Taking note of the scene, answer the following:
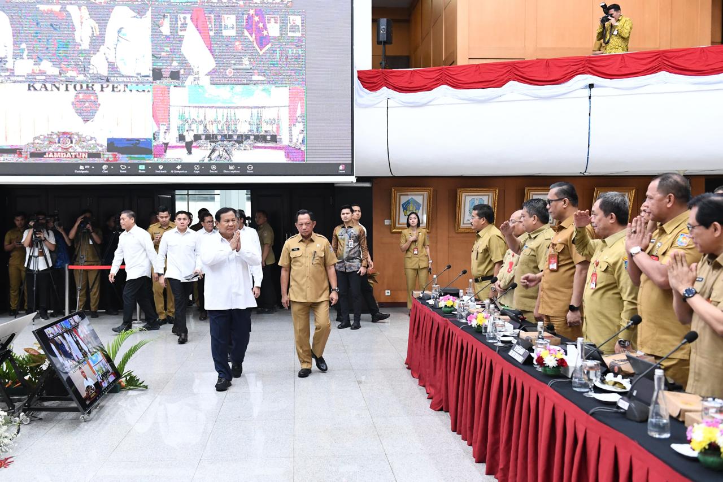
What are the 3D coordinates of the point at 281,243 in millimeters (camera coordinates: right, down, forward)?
(-1284, 45, 9102)

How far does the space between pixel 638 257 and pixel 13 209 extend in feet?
29.6

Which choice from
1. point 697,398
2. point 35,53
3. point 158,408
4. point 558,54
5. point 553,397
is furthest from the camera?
point 558,54

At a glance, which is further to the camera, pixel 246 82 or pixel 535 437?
pixel 246 82

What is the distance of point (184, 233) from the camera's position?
6812 mm

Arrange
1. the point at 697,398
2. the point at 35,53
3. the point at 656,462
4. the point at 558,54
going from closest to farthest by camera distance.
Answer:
the point at 656,462 < the point at 697,398 < the point at 35,53 < the point at 558,54

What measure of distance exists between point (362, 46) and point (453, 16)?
69.8 inches

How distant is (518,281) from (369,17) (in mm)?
4591

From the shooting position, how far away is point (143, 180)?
22.2 ft

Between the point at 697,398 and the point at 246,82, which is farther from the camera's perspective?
the point at 246,82

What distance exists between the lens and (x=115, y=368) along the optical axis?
4.62 meters

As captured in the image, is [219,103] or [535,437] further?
[219,103]

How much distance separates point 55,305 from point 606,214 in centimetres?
804

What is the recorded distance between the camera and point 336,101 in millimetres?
6812

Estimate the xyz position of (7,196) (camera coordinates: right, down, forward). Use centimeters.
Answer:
(-541, -68, 870)

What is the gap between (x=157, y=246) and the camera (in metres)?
7.81

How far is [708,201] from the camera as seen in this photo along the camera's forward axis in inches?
84.6

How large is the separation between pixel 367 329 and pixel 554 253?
373 centimetres

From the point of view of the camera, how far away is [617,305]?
3.23m

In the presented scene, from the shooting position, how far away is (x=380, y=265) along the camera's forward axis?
8992 millimetres

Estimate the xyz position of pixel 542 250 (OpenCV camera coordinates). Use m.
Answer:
(1.39, 0.07, 4.39)

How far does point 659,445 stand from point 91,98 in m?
6.64

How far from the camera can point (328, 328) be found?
5.12 meters
